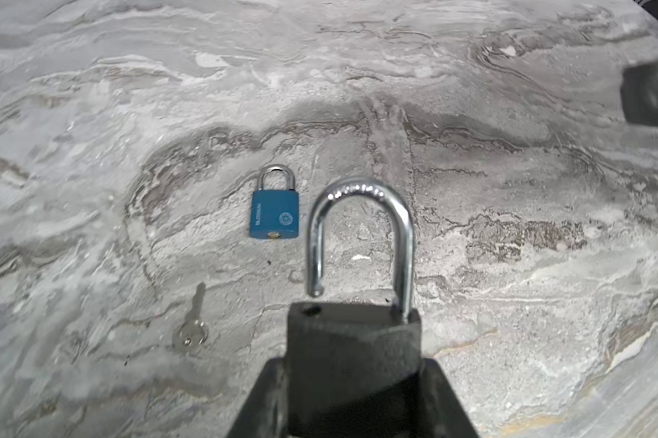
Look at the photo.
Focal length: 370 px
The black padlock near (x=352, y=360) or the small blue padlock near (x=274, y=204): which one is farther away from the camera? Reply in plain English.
Of the black padlock near (x=352, y=360) and the small blue padlock near (x=274, y=204), the more remote from the camera is the small blue padlock.
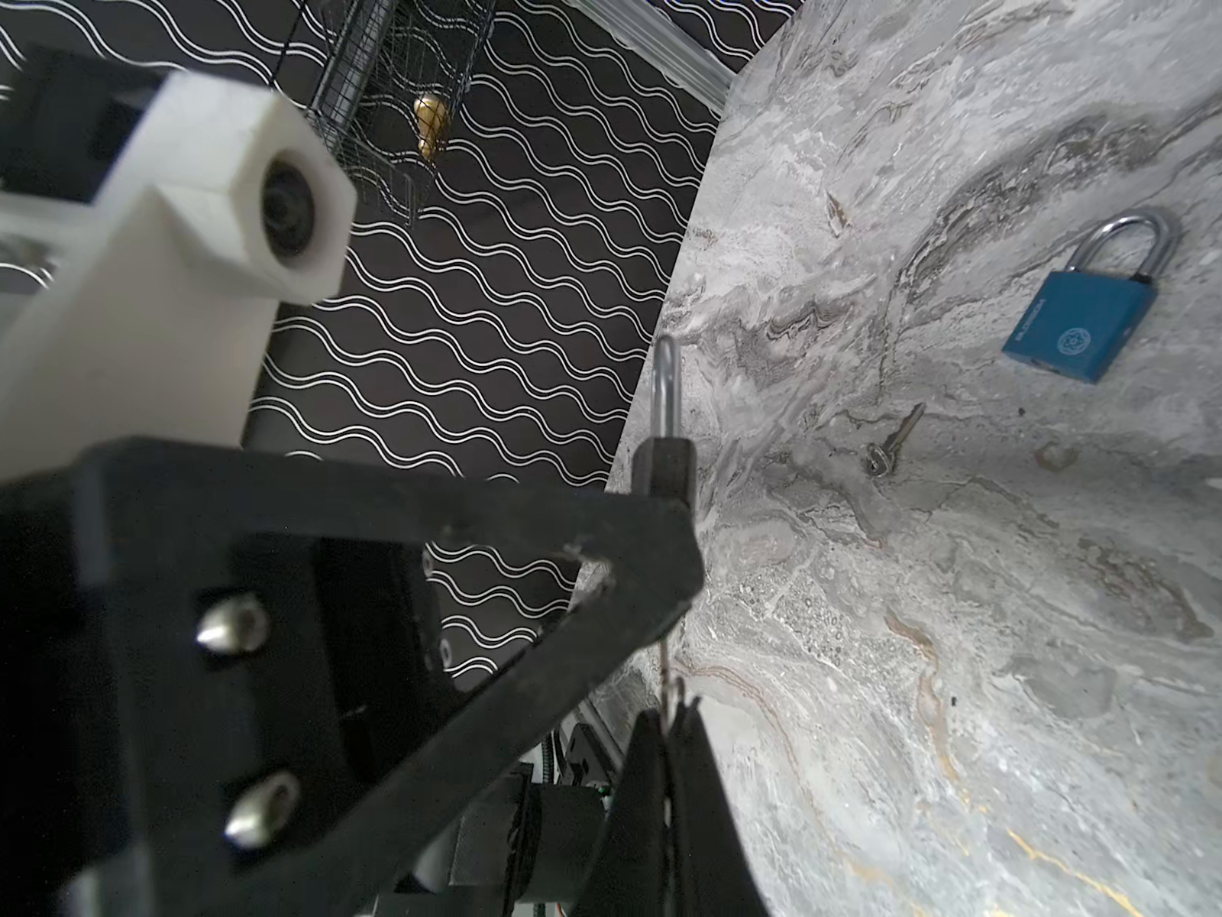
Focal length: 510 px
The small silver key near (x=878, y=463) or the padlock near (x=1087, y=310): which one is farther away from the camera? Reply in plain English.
Of the small silver key near (x=878, y=463) and the padlock near (x=1087, y=310), the more remote from the camera is the small silver key.
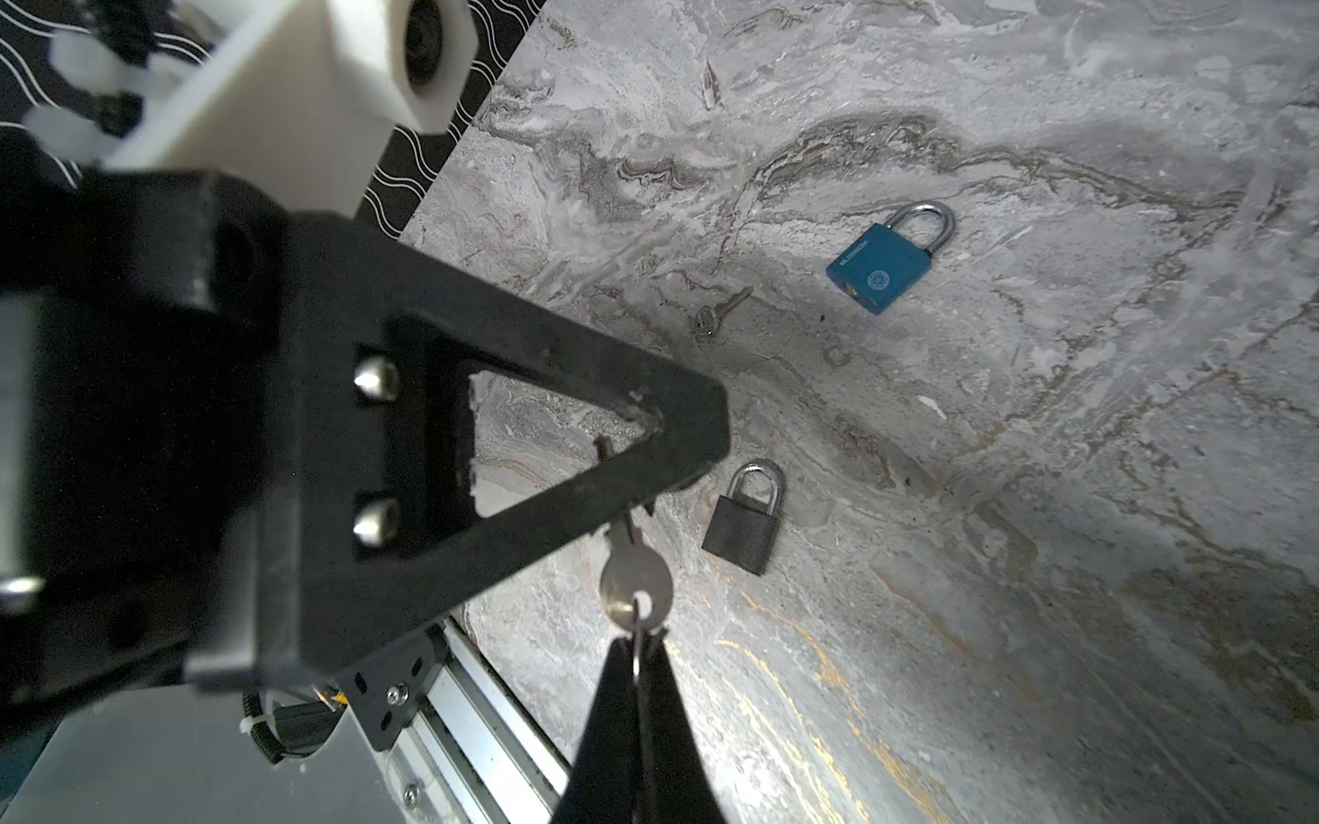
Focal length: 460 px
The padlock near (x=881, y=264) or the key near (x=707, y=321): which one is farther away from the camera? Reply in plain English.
Of the padlock near (x=881, y=264) and the key near (x=707, y=321), the more remote from the camera is the key.
